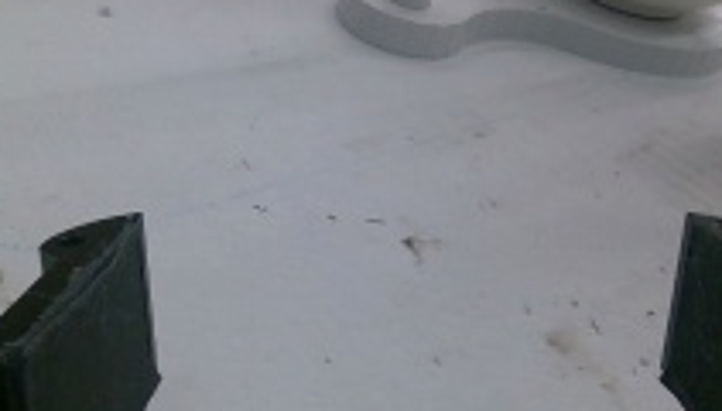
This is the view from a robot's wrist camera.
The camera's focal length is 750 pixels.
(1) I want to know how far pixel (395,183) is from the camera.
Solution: Estimated at 24.8 cm.
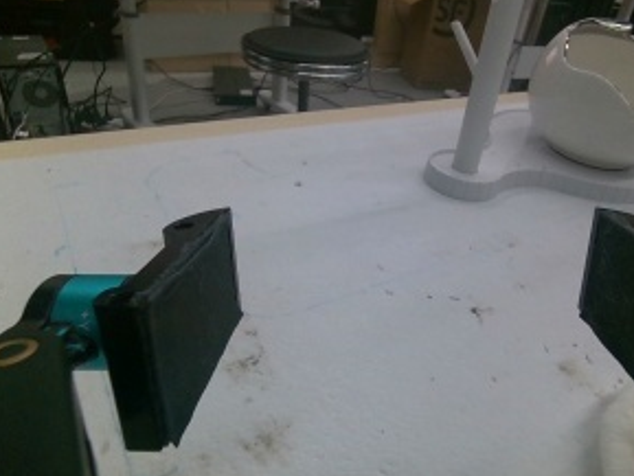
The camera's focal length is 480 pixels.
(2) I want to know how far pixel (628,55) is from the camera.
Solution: Estimated at 38.2 cm.
